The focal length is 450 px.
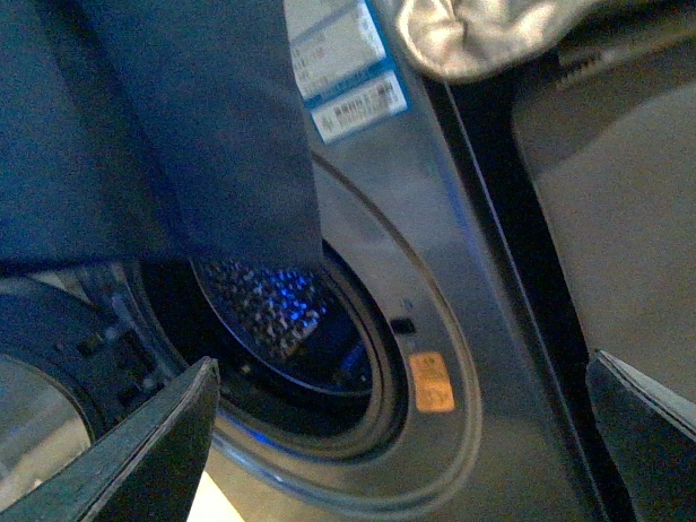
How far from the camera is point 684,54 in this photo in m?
0.194

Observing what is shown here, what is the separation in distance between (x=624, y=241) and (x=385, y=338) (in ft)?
0.627

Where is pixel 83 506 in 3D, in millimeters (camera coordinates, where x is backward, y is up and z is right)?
(-60, -33, -35)

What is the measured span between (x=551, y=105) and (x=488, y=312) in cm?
13.2

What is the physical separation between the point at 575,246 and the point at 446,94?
0.118 m

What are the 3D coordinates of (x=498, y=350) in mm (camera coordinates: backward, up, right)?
(-308, -62, 104)

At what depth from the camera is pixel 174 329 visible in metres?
0.597

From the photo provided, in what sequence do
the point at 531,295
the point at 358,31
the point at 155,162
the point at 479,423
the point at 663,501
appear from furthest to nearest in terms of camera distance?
the point at 479,423
the point at 531,295
the point at 358,31
the point at 155,162
the point at 663,501

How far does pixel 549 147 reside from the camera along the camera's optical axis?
0.244 meters

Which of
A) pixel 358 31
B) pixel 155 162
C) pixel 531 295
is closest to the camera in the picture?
pixel 155 162

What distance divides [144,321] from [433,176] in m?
0.467

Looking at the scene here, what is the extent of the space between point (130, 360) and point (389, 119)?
0.552 metres

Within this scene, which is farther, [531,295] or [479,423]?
[479,423]

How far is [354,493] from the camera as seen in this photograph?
51.7cm

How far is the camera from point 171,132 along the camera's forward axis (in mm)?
166

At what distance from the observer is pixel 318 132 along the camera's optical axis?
0.937ft

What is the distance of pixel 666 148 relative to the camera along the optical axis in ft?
0.703

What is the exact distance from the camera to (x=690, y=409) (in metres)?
0.076

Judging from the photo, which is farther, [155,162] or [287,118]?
[155,162]

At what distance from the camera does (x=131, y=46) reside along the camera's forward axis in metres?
0.154

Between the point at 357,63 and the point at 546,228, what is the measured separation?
0.527 ft

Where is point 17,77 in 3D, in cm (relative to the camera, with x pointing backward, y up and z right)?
(-14.6, 6.0, -10.7)

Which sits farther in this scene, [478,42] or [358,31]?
[358,31]
